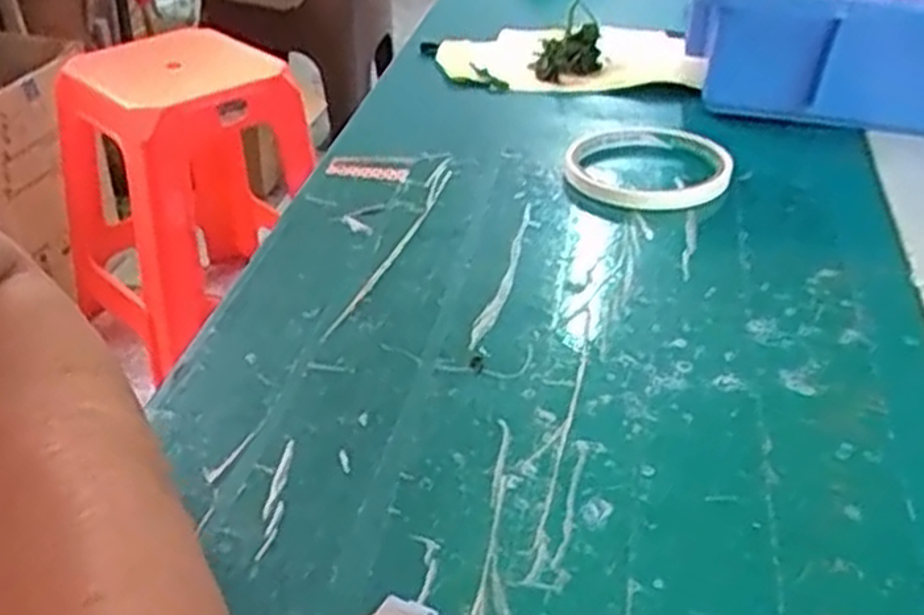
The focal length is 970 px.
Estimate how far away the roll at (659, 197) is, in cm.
52.9
